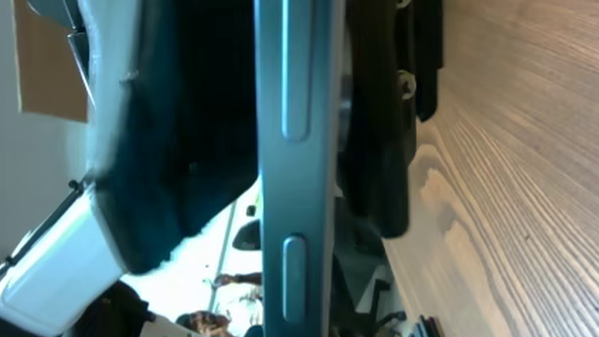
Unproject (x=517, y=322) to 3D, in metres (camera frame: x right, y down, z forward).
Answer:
(0.213, 0.150, 0.444)

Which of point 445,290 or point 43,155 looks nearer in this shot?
point 445,290

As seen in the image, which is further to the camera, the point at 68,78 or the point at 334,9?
the point at 68,78

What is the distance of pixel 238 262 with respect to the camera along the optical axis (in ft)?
10.464

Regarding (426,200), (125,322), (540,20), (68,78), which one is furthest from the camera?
(68,78)

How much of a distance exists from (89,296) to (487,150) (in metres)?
0.463

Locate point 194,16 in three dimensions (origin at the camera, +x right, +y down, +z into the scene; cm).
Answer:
(-2.6, -3.8, 11.5)

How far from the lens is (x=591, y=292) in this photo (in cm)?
36.6

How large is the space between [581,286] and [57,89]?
94.7cm

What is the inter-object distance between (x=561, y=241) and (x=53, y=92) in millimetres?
930

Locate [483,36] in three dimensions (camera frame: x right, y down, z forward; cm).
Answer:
(25.6, -18.4, 64.1)

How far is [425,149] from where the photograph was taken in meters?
0.752

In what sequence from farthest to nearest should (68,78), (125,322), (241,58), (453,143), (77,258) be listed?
1. (68,78)
2. (453,143)
3. (125,322)
4. (77,258)
5. (241,58)

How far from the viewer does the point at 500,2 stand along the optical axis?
0.614 meters

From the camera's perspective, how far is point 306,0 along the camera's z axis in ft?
0.153

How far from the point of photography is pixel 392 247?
794 millimetres

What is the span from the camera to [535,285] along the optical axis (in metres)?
0.429

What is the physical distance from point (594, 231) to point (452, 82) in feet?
1.226

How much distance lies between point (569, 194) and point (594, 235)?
0.049 meters

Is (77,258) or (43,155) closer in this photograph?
(77,258)

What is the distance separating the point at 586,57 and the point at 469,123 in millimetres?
203

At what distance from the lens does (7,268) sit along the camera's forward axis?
0.313 m

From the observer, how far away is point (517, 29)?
56.0 cm
